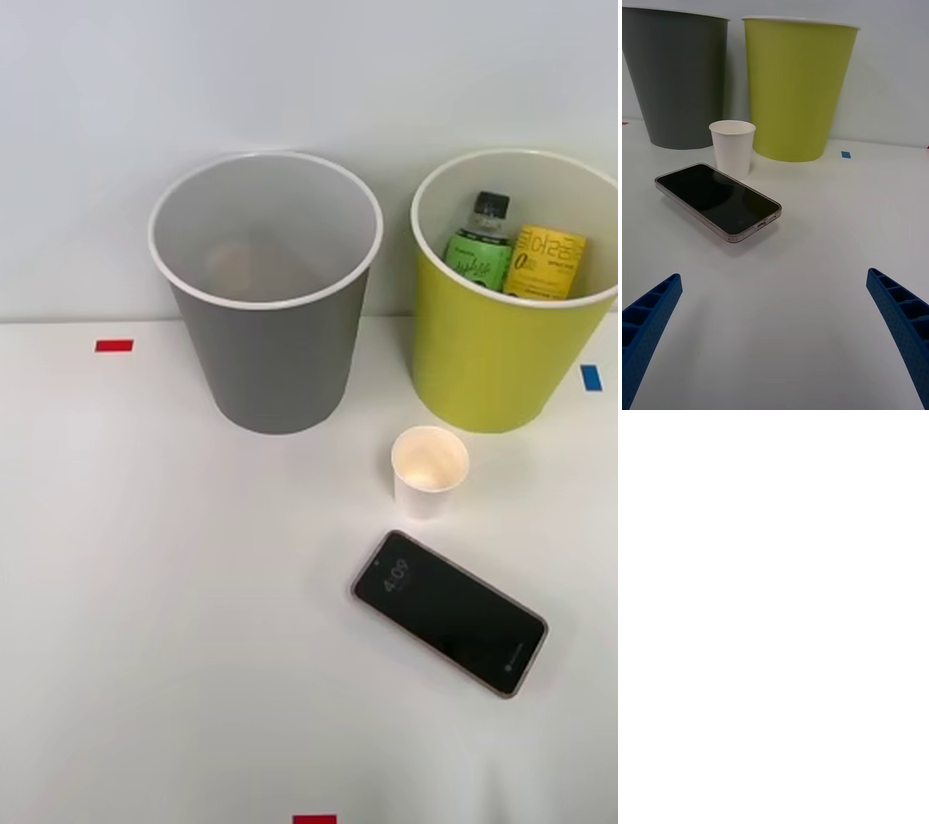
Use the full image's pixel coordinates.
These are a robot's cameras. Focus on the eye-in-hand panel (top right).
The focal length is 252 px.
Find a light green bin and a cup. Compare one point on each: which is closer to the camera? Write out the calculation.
Light green bin: at (795, 90), depth ≈ 41.6 cm
Cup: at (732, 147), depth ≈ 37.4 cm
Comparison: 37.4 < 41.6
Answer: cup
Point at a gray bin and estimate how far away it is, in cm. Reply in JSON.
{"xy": [680, 84], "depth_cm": 43.9}
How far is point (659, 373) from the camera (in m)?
0.173
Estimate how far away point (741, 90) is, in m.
0.585
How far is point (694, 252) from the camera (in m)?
0.274
